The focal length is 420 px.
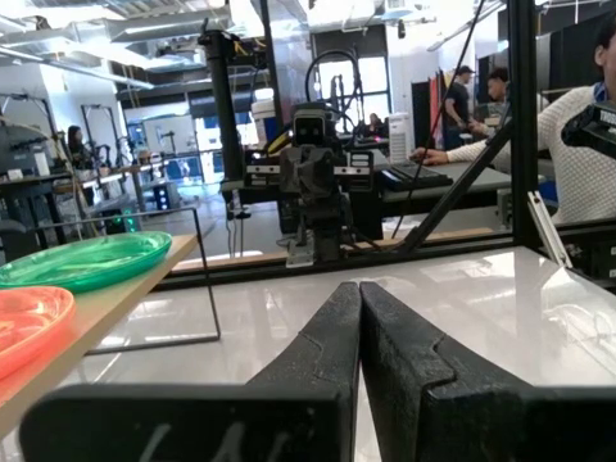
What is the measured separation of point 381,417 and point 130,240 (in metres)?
0.434

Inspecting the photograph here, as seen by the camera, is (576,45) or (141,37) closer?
(576,45)

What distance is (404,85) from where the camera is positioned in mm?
4713

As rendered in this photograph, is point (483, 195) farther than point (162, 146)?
No

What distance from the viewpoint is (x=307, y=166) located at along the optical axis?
0.561 metres

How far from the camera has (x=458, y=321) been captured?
0.508 metres

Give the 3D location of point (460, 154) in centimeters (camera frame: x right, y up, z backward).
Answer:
(53.4, 26.8, -144.1)

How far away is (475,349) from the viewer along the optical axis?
445mm

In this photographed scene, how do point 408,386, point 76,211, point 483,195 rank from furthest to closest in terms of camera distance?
point 76,211 > point 483,195 > point 408,386

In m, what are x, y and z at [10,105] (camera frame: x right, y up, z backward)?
(-2.990, 1.260, -4.237)

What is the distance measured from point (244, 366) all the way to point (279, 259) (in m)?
0.350

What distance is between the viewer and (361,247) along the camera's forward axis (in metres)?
0.830

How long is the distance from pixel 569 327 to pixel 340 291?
1.542 ft

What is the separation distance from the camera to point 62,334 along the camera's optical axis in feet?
0.855

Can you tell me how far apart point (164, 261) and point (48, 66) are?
16.406 feet

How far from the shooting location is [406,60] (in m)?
4.682

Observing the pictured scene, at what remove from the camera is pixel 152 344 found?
55.6 centimetres

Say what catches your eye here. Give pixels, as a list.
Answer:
- white sleeve (557, 118)
